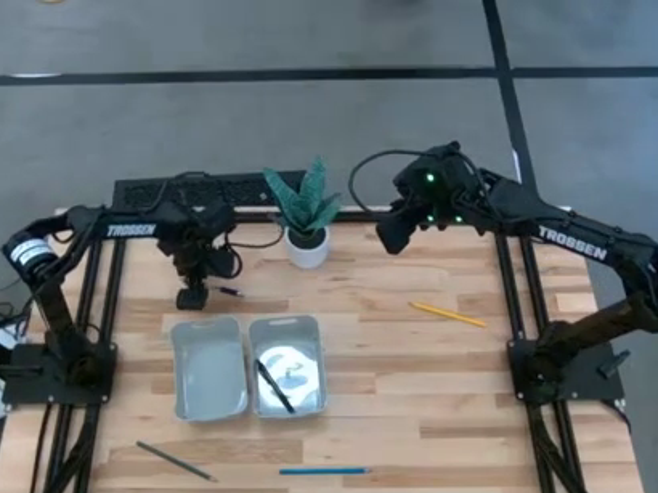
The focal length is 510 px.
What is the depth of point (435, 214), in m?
0.826
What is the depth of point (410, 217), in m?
0.874
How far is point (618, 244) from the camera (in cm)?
66.1
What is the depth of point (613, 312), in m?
0.764
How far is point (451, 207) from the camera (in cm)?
79.5
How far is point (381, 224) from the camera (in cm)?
85.4
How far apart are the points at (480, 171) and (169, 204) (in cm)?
51.8
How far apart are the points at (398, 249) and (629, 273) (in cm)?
33.3
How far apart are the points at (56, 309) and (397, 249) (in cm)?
55.7
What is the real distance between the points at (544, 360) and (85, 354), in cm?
82.6
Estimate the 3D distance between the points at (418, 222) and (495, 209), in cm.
16.9
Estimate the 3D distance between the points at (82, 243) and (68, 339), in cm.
23.3
